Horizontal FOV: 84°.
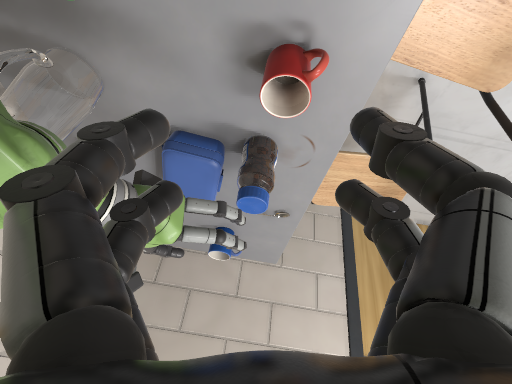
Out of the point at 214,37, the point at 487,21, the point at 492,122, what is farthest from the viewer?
the point at 492,122

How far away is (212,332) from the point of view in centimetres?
139.2

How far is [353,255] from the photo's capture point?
68.26 inches

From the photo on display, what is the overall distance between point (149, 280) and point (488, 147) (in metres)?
1.911

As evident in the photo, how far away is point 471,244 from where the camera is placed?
0.179 feet

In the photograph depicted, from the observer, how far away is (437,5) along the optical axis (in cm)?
62.8

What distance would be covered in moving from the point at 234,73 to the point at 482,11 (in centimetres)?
58.1

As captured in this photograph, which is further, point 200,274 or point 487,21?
point 200,274

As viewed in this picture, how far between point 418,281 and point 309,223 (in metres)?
1.819

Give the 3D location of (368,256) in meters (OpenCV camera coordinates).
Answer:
(0.753, 0.432, 1.895)

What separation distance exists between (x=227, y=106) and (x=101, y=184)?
1.715 ft

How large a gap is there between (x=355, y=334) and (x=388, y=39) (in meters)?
1.456

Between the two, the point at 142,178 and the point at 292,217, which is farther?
the point at 292,217

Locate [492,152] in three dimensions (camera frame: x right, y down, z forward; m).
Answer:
(1.258, -0.210, 1.506)

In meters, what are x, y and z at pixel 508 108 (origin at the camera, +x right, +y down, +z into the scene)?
(1.154, -0.381, 1.293)

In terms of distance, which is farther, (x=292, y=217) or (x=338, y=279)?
(x=338, y=279)

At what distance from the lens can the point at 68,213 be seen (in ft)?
0.209

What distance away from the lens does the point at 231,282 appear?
154.4cm

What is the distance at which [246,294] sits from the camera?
1.520 m

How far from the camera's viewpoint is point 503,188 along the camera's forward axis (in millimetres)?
70

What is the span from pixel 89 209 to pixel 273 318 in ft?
5.082

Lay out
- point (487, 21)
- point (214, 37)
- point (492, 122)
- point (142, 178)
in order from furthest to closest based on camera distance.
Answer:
1. point (492, 122)
2. point (487, 21)
3. point (214, 37)
4. point (142, 178)

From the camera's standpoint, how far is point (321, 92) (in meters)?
0.529
